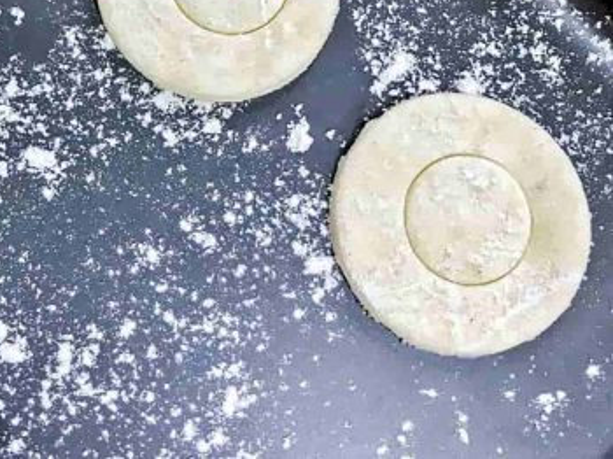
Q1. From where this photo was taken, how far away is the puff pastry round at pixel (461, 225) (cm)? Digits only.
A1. 55.9

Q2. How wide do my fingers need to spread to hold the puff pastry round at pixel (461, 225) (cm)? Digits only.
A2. 7.4

